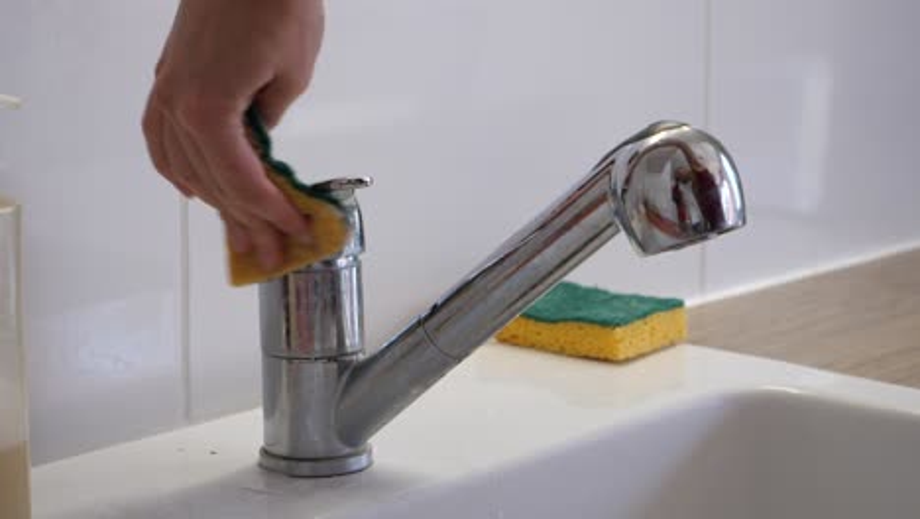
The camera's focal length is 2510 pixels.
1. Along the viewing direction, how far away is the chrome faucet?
Roughly 1.08m.
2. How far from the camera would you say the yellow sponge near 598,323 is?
Roughly 1.30m.
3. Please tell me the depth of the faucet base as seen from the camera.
Somewhere near 1.12m.
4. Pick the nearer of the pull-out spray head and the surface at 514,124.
The pull-out spray head.
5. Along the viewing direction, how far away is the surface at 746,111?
It's roughly 1.55m from the lens.
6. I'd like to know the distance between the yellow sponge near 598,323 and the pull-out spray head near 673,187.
Just about 0.29m.
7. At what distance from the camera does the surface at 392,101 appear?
Looks like 1.28m.
